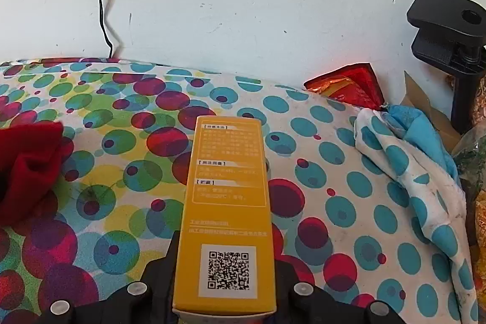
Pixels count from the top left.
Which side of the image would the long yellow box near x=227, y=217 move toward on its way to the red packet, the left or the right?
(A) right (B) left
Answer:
A
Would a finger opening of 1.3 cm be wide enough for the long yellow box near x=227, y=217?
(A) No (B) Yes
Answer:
A
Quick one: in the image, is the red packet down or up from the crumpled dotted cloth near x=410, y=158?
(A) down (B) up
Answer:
B
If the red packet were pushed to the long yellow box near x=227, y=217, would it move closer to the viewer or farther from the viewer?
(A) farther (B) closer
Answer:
B
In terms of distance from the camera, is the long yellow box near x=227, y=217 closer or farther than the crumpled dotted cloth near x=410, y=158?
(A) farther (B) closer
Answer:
B
